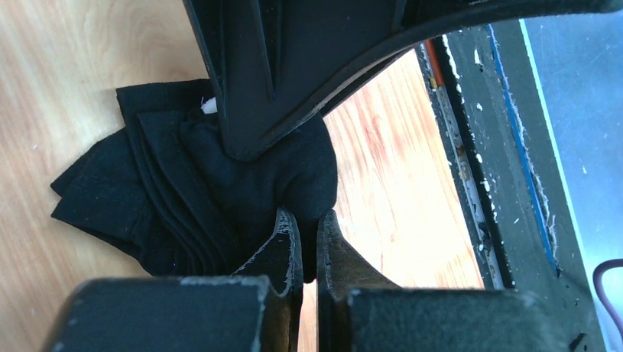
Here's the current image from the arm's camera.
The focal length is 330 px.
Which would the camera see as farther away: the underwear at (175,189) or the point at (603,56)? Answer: the point at (603,56)
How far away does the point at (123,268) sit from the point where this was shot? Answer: 13.4 cm
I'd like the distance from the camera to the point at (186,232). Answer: 13.6 cm
